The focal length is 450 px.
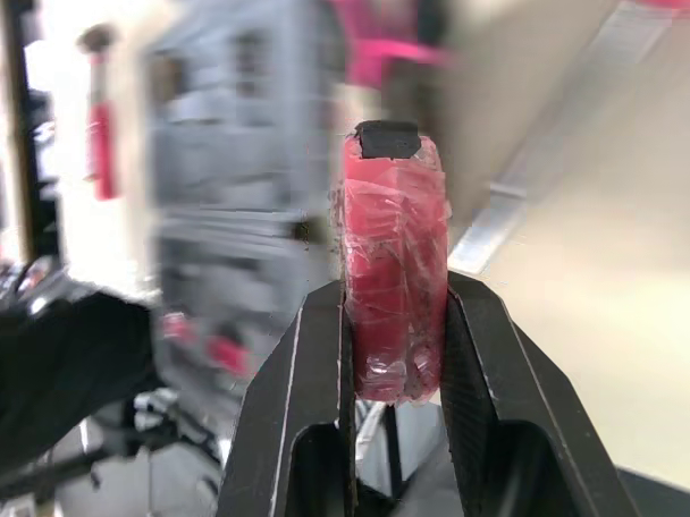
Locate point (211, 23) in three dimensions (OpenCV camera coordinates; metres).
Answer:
(-0.081, -0.143, 0.270)

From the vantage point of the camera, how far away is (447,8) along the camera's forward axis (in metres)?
0.153

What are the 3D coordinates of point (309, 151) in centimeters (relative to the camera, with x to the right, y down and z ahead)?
(-1.7, -5.0, 20.9)

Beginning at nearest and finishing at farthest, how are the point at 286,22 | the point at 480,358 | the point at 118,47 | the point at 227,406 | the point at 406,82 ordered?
the point at 480,358 < the point at 406,82 < the point at 286,22 < the point at 227,406 < the point at 118,47

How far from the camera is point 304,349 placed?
0.225 feet

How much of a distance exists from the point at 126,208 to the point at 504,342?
0.502 meters

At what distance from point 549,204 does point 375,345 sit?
0.089 m

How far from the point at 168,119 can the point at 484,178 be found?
25.0 centimetres

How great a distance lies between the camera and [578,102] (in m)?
0.127

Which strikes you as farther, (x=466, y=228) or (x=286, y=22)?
(x=286, y=22)

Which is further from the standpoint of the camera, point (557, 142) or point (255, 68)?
point (255, 68)

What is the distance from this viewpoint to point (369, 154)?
7.7cm

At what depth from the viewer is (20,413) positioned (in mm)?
795

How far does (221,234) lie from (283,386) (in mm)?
221

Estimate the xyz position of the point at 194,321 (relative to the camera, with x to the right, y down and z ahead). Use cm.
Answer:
(-10.4, 4.3, 30.6)

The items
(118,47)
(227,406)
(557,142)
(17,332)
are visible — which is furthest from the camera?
(17,332)

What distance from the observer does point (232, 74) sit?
0.259 meters

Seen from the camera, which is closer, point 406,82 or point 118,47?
point 406,82

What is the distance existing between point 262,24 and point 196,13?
3.09 inches

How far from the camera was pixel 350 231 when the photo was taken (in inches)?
2.92

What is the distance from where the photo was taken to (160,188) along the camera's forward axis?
334 millimetres

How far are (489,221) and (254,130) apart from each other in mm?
150

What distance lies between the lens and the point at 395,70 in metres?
0.169
